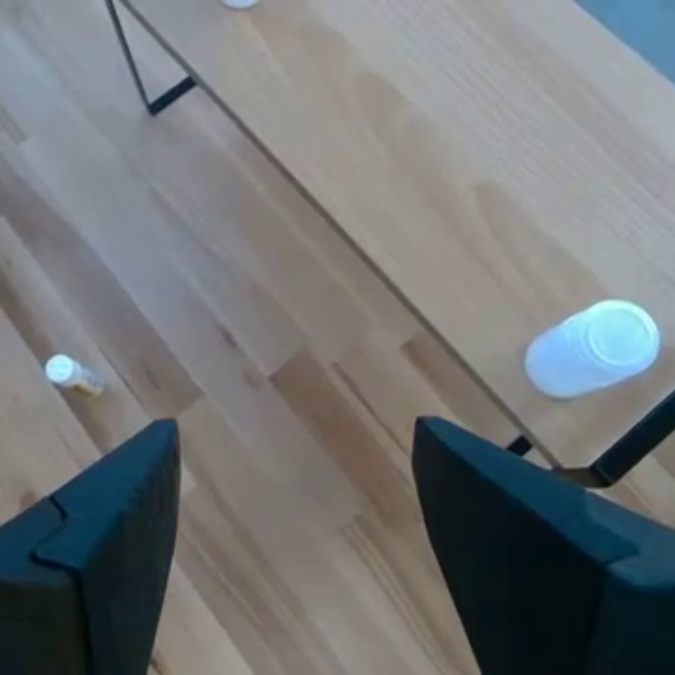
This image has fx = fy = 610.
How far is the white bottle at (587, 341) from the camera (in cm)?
25.0
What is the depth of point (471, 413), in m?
0.445
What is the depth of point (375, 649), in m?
0.409
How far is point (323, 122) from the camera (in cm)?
34.4
